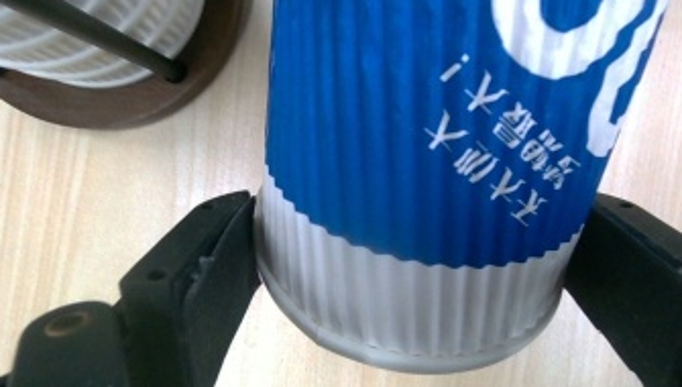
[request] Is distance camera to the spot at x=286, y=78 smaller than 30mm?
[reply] no
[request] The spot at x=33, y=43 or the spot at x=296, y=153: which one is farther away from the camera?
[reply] the spot at x=33, y=43
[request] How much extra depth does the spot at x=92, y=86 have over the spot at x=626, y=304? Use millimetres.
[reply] 93mm
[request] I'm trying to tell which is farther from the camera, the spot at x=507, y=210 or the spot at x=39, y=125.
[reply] the spot at x=39, y=125
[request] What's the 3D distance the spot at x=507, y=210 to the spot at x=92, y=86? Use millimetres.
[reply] 154mm
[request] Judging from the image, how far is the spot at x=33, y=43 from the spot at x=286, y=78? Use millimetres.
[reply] 92mm
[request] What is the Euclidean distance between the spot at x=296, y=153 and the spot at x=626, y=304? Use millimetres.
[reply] 56mm
